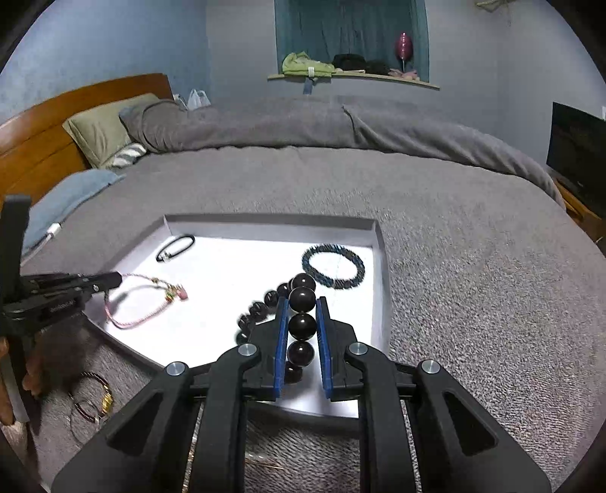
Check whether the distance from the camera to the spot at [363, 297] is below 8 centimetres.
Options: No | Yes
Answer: No
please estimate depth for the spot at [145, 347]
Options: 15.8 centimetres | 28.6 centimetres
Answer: 15.8 centimetres
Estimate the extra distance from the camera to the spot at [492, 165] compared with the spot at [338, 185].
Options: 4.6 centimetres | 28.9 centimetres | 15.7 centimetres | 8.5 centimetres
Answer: 8.5 centimetres
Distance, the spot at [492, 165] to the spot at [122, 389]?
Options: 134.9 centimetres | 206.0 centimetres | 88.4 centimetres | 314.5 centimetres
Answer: 88.4 centimetres
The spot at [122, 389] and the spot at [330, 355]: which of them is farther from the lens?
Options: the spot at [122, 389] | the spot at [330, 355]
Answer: the spot at [122, 389]
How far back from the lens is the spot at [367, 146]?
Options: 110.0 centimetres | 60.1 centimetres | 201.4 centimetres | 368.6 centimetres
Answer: 60.1 centimetres
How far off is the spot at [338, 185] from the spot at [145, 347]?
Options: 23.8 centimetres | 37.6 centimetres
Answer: 37.6 centimetres
